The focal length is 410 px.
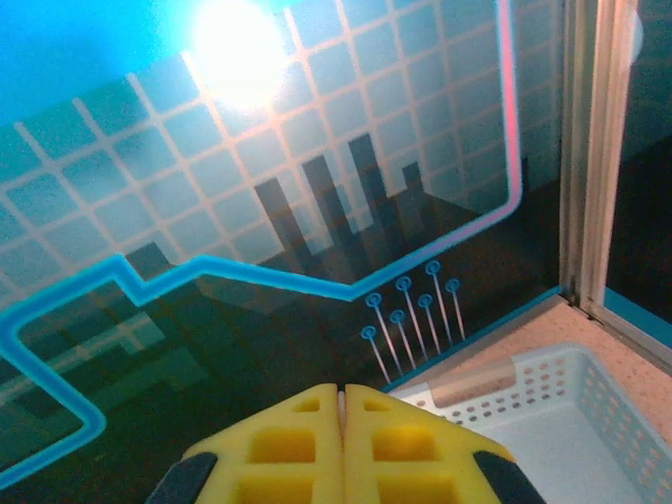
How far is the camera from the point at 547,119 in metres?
0.404

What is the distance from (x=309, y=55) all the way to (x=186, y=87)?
0.294 feet

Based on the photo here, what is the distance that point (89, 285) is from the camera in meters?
0.316

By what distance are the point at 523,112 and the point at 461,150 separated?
0.072 metres

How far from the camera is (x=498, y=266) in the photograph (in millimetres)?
485

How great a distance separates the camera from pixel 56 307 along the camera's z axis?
31.4 centimetres

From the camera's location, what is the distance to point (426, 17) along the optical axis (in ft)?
1.025

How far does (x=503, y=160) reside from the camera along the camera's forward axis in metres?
0.409

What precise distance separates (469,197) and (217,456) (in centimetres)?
39.6

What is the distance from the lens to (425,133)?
0.362 metres

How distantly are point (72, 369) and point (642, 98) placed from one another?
54.8 cm

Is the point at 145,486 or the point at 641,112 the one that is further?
the point at 145,486

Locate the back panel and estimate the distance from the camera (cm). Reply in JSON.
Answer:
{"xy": [263, 210], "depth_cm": 34.1}

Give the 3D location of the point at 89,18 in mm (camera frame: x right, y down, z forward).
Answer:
(-147, -141, 241)

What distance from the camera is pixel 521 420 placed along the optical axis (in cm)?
40.8

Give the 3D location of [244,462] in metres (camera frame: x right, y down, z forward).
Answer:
(-0.014, 0.031, 0.062)

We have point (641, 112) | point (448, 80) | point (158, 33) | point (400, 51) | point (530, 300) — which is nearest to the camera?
point (158, 33)

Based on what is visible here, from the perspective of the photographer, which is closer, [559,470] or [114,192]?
[114,192]
